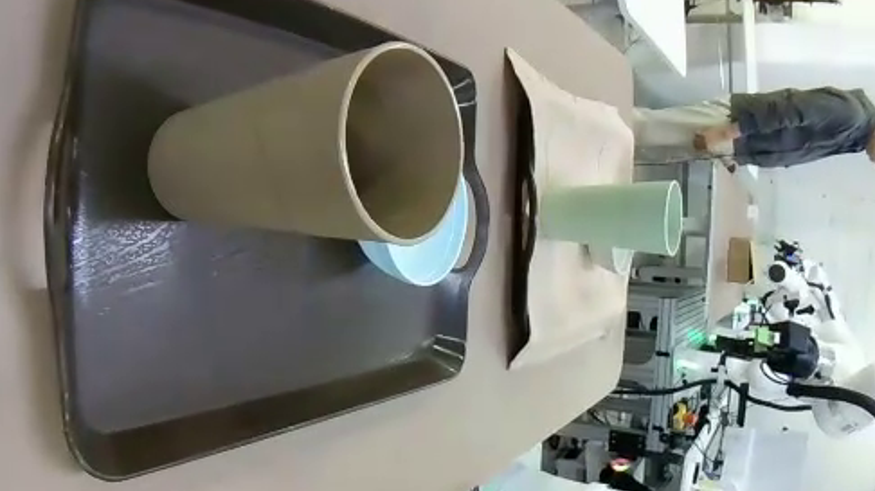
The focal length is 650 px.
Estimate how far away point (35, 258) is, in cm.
27.8
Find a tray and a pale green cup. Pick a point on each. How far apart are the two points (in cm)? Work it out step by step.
Tray: pixel (209, 339), depth ≈ 38.4 cm
Pale green cup: pixel (638, 216), depth ≈ 70.4 cm
Offset across the image ≈ 37.7 cm
Depth offset = 70.4 − 38.4 = 32.0 cm
Distance = √(offset across the image² + depth offset²) = √(37.7² + 32.0²) = 49.4 cm
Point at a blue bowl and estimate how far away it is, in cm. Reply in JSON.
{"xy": [422, 263], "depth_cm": 47.9}
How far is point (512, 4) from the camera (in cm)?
67.8
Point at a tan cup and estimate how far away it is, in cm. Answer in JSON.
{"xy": [242, 164], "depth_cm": 27.1}
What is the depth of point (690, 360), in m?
2.39
